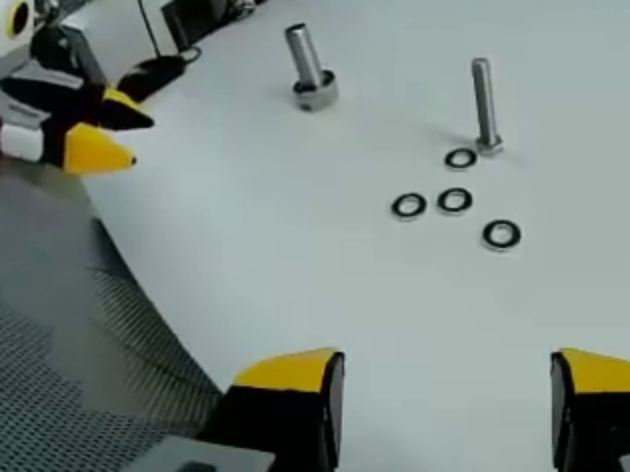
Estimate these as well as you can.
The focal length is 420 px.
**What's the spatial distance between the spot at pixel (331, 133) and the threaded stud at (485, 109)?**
Approx. 12.3 cm

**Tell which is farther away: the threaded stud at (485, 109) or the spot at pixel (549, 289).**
The threaded stud at (485, 109)

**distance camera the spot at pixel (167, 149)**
Approx. 38.7 cm

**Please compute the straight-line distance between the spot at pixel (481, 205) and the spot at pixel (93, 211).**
Approx. 34.5 cm

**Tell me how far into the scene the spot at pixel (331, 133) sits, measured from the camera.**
Approx. 30.5 cm

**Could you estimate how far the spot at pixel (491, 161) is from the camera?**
Approx. 23.0 cm

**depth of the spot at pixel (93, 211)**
Approx. 37.1 cm

